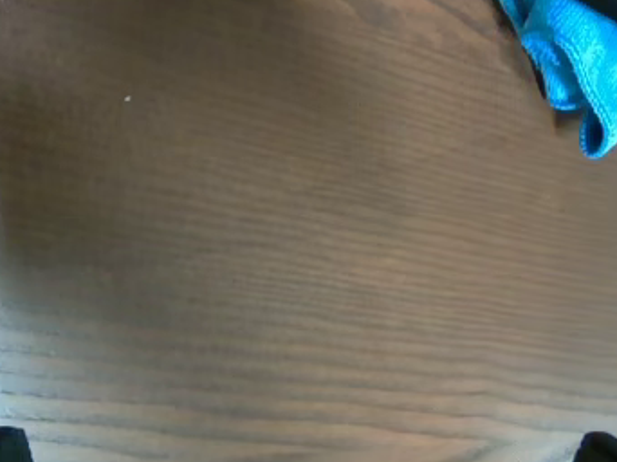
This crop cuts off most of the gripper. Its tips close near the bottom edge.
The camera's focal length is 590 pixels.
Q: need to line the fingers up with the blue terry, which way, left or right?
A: Right
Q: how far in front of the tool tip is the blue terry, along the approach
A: ~202 millimetres
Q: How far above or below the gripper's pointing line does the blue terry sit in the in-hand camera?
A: Up 30 millimetres
